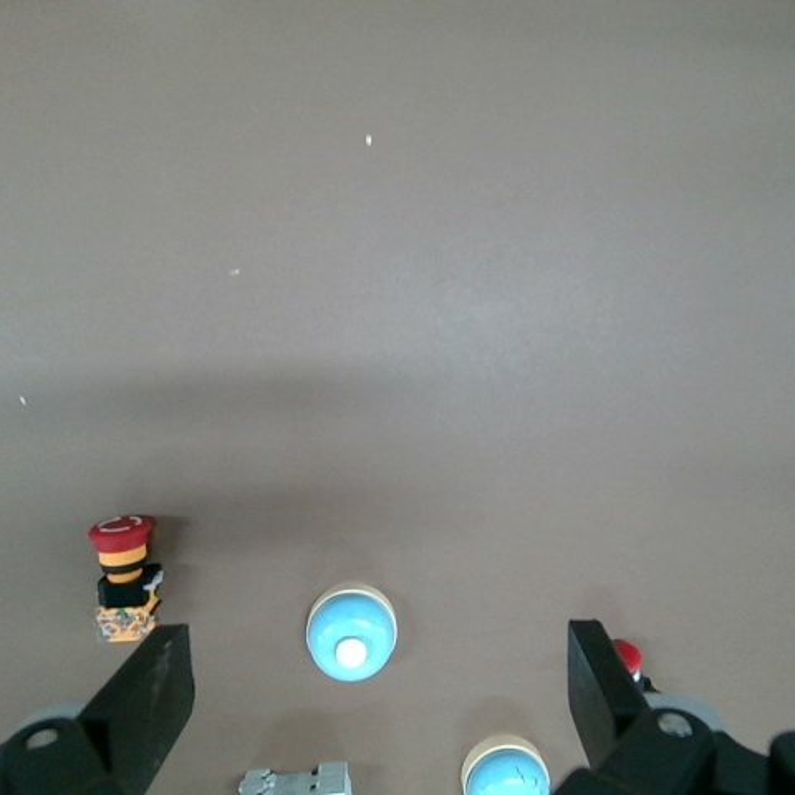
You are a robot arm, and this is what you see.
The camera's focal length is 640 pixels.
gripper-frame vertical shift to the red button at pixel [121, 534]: 5.6 centimetres down.
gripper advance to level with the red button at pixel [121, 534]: 24.7 centimetres.
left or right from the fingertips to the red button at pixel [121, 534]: Left.
